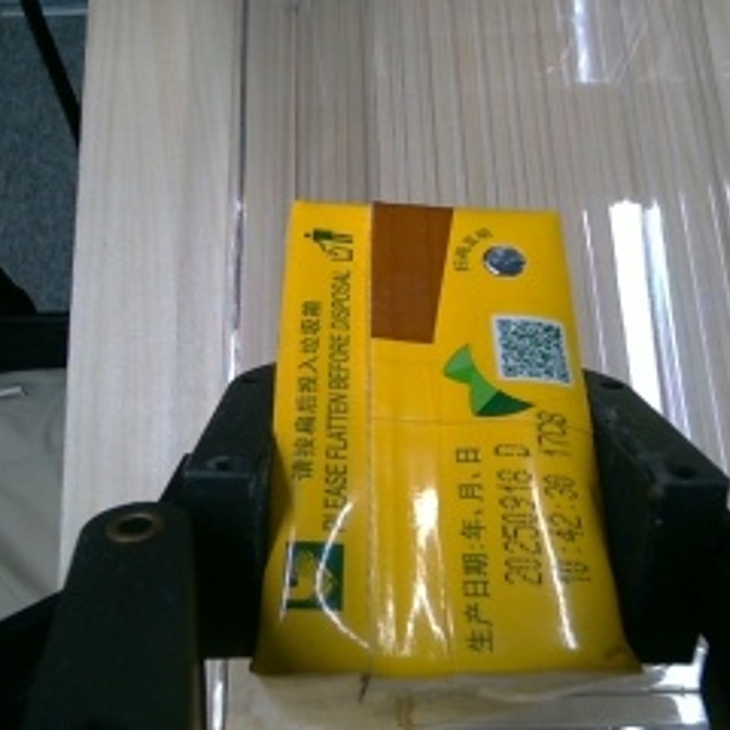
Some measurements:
Any idea how wide the yellow juice carton near column 436, row 576 is in millimeters? Number only.

34

From where this photo was taken, how far away is the yellow juice carton near column 436, row 576 in millimeters? Number only.

64

